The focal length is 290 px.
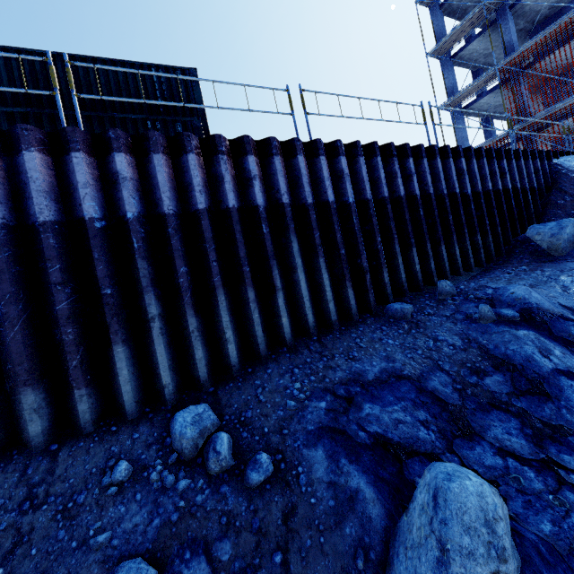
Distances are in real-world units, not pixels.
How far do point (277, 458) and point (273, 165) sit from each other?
456 centimetres

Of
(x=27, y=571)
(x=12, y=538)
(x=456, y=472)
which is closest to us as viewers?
(x=456, y=472)

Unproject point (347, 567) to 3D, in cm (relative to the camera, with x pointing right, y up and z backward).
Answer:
(52, -241, -246)

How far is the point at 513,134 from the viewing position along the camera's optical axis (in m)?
9.54

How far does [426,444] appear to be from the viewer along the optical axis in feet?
10.8

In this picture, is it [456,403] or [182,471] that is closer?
[182,471]

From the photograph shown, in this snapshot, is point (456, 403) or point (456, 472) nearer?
point (456, 472)

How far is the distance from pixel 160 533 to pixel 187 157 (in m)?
4.75

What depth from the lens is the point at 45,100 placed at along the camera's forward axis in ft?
26.3

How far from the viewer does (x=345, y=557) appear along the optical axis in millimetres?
2506

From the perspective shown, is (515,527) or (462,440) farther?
(462,440)

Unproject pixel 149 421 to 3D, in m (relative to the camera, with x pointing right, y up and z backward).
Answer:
(-1.84, -1.81, -3.84)

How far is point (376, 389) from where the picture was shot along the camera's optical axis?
4023mm

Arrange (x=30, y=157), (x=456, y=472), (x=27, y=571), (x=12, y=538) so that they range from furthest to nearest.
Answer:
(x=30, y=157)
(x=12, y=538)
(x=27, y=571)
(x=456, y=472)

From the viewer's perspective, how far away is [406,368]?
4.34 metres

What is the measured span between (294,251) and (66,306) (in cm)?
342

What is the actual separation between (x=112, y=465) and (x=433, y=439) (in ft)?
12.3

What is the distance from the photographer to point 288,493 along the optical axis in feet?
9.81

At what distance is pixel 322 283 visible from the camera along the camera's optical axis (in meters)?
5.39

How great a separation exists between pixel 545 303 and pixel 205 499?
5959mm

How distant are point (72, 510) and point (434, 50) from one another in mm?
29513

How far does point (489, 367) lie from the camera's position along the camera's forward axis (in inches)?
163

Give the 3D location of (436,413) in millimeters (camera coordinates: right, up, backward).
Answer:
(1903, -1606, -3658)
